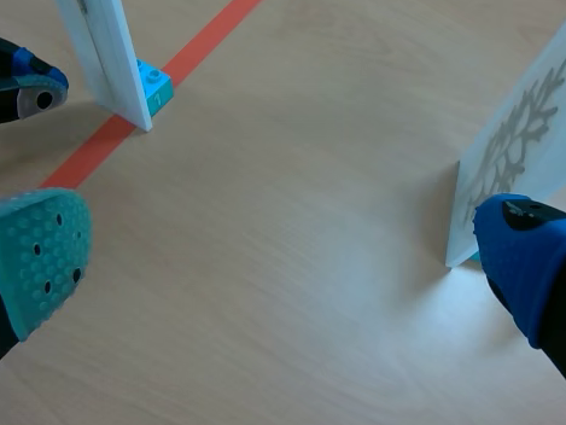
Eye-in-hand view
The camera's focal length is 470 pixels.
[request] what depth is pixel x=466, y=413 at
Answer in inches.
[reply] 10.9 inches.
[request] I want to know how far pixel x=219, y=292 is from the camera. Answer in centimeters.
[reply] 30.3 centimeters.
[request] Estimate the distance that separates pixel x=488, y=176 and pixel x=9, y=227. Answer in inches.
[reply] 9.9 inches.
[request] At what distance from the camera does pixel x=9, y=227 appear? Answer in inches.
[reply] 3.6 inches.
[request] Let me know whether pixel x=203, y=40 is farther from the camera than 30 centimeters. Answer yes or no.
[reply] Yes.
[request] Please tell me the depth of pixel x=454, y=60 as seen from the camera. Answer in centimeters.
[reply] 39.7 centimeters.
